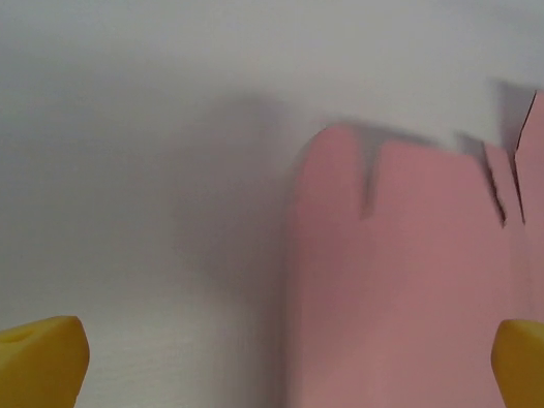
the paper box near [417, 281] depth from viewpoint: 209 mm.
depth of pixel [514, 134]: 271 mm.
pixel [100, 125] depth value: 153 mm.
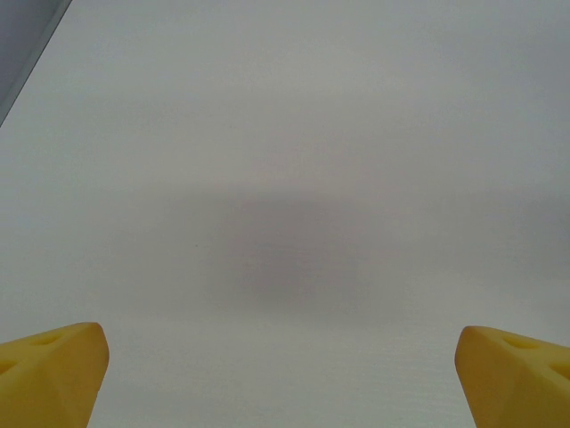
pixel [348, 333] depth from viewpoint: 244 mm.
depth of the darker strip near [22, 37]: 406 mm.
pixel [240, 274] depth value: 267 mm.
